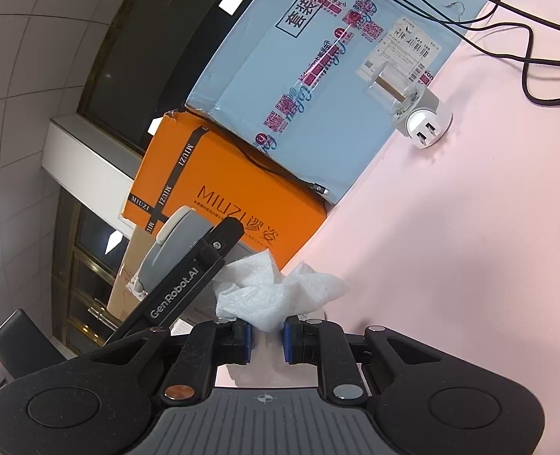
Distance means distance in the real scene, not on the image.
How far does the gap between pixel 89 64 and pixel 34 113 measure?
2.091 feet

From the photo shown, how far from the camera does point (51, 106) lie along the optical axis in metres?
1.639

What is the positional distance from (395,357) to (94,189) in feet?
7.984

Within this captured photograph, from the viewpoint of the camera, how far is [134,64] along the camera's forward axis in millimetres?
1955

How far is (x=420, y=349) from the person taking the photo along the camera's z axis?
7.2cm

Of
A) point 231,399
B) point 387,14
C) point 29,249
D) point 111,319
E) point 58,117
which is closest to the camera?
point 231,399

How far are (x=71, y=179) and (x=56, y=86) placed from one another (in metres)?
0.826

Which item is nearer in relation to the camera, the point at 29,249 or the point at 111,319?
the point at 29,249

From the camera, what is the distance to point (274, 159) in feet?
1.359

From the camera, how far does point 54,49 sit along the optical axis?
1.266 m

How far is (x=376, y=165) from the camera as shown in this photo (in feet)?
1.197

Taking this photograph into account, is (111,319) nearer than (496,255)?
No

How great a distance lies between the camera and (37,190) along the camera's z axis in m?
2.049

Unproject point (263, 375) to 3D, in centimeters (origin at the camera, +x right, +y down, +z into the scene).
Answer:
(-0.6, 6.3, 11.1)

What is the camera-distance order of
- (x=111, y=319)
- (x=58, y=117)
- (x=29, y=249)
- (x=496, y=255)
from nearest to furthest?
(x=496, y=255)
(x=58, y=117)
(x=29, y=249)
(x=111, y=319)

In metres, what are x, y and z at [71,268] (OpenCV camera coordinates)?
(-2.685, 0.510, 2.975)

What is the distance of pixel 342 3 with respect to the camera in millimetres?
312

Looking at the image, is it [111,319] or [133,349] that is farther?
[111,319]

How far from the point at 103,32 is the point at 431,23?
8.220 feet

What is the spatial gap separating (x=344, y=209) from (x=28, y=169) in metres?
2.726

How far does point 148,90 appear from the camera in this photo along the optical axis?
81.84 inches

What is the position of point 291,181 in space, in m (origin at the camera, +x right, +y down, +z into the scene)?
(0.018, -0.070, 0.437)

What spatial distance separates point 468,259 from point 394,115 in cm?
18.5
